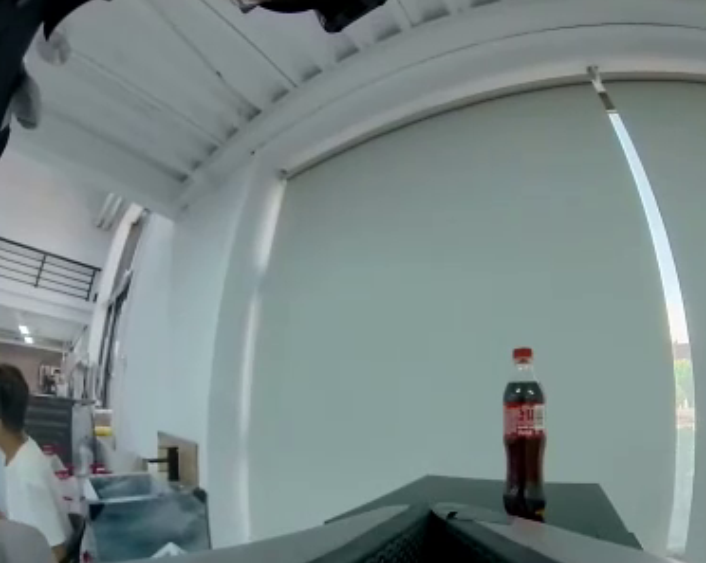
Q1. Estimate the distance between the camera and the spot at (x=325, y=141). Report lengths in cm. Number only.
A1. 164.8

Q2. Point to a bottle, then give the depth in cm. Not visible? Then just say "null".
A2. (x=526, y=435), 28.0 cm

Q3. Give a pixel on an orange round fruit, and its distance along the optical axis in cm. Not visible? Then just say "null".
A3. null

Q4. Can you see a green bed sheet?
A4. no

